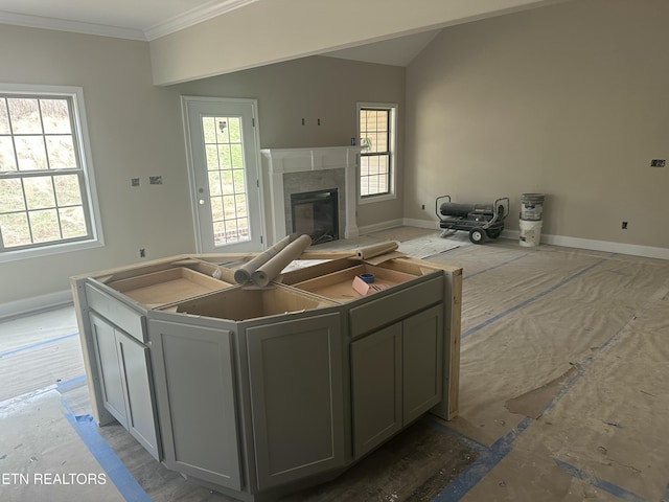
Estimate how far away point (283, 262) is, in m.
2.472
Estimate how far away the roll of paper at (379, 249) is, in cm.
289.1
